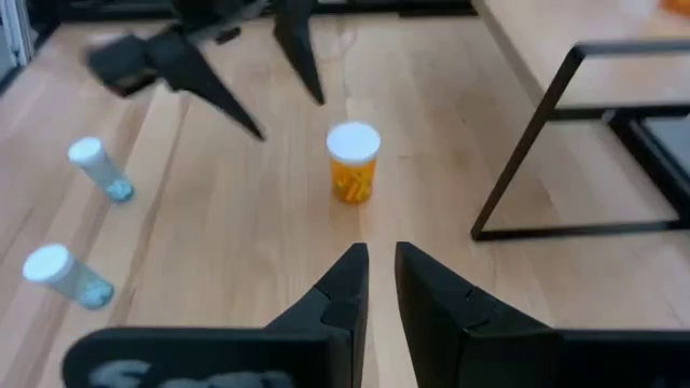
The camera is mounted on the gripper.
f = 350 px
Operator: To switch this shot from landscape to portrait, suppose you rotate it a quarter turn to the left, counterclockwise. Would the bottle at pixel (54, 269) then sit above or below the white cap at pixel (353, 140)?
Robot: below
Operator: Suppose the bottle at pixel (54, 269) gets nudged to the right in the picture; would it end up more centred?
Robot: yes
